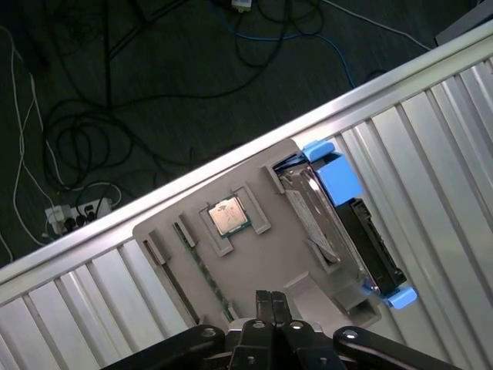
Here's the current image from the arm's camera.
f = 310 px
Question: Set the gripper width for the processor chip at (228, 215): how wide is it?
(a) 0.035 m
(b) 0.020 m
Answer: a

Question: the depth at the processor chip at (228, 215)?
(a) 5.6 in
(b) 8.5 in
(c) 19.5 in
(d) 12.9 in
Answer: d

